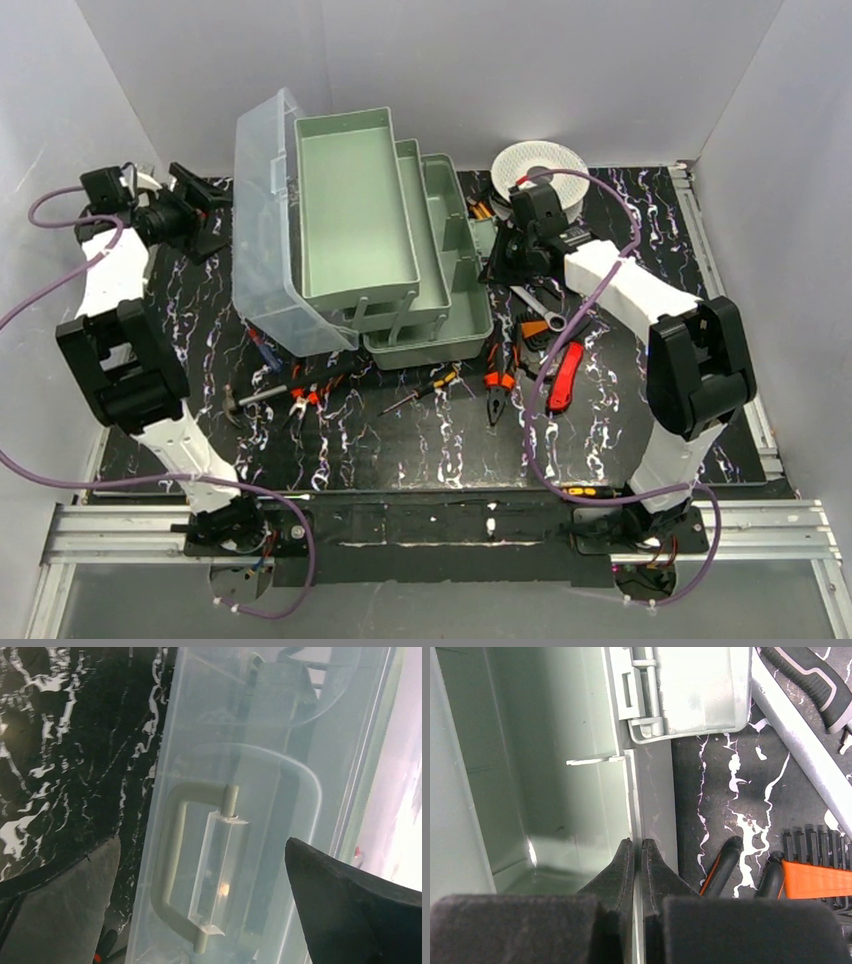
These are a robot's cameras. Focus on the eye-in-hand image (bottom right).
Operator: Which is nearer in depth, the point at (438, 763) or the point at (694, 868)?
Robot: The point at (438, 763)
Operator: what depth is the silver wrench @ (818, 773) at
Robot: 0.189m
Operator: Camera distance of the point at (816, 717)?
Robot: 0.184m
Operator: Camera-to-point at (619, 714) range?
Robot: 0.130m
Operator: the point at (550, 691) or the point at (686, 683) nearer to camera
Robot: The point at (686, 683)
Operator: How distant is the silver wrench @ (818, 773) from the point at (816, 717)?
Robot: 0.036m
